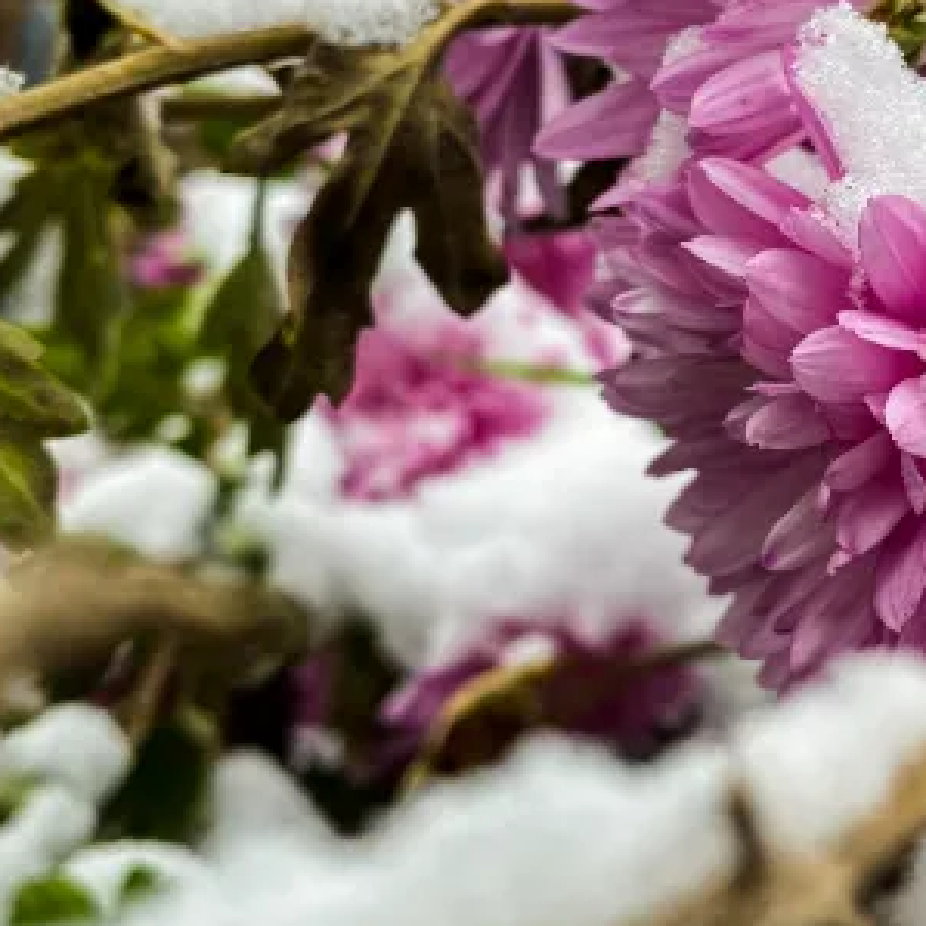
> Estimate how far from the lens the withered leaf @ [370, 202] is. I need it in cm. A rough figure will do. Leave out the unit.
27
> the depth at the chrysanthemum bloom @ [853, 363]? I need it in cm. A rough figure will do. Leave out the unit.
21
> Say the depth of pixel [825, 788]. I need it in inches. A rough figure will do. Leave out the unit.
6
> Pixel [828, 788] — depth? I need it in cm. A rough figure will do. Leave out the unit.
15
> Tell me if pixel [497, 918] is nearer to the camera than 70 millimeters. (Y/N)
N
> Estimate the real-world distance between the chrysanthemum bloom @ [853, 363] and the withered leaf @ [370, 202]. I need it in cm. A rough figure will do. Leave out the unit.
7
